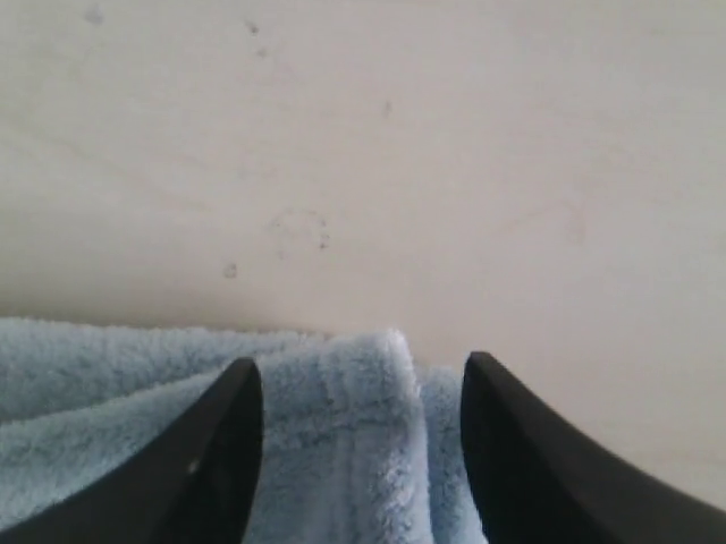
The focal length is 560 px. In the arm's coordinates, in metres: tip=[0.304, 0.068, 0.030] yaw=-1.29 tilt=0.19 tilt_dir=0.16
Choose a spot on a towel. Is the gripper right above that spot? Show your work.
Towel: at (339, 441)
Going straight down, the gripper lands at: (356, 363)
Gap right in the image ≈ -0.003 m
Gap up in the image ≈ -0.019 m
Image right, in the arm's axes = (cos(yaw), sin(yaw)) = (cos(-1.29), sin(-1.29)) = (0.277, -0.961)
Image up, in the arm's axes = (-sin(yaw), cos(yaw)) = (0.961, 0.277)
Move = gap right * image right + gap up * image up = -0.003 * (0.277, -0.961) + (-0.019) * (0.961, 0.277) = (-0.019, -0.002) m
Goal = tip + move = (0.304, 0.068) + (-0.019, -0.002) = (0.285, 0.066) m
Length of the move = sqrt((-0.019)^2 + (-0.002)^2) = 0.019 m
Lined up (within 0.02 m)? 0.019 < 0.02, so yes
